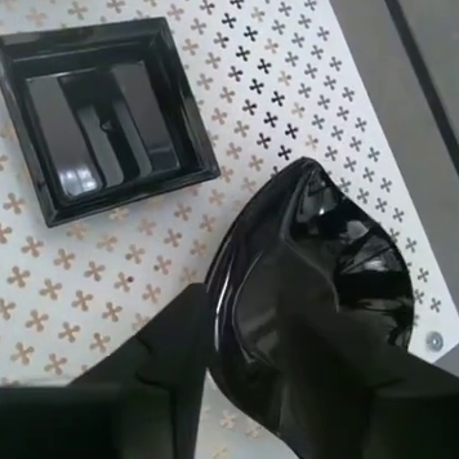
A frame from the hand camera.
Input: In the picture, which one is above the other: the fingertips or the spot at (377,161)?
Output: The spot at (377,161)
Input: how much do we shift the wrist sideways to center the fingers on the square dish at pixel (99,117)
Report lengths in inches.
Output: Left by 1.9 inches
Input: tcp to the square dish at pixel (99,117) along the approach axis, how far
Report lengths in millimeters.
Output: 56 millimeters
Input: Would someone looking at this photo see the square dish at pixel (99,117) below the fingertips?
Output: No
